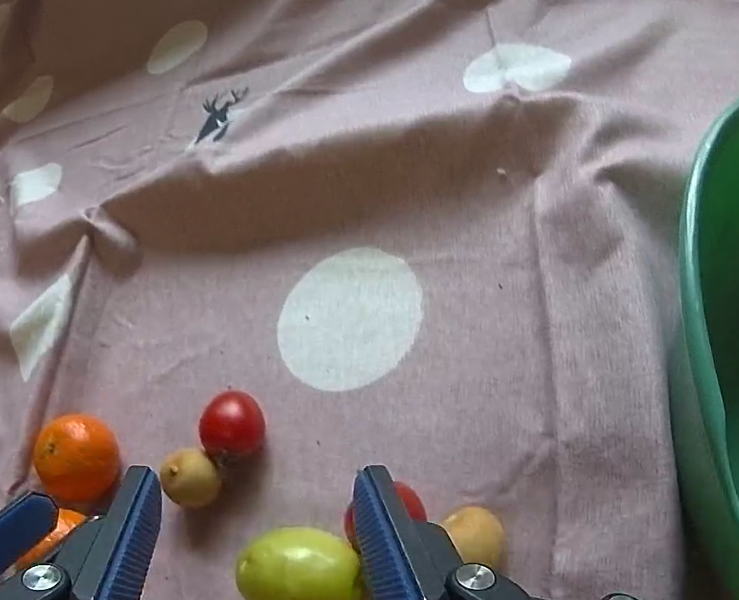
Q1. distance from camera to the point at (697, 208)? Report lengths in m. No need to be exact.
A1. 0.12 meters.

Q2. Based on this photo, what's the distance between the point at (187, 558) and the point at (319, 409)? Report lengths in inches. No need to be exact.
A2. 3 inches.

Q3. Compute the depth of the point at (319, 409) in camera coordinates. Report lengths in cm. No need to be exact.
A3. 22 centimeters.

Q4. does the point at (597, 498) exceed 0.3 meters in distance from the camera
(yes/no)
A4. No.

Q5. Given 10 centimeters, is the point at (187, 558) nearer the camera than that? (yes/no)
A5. No.

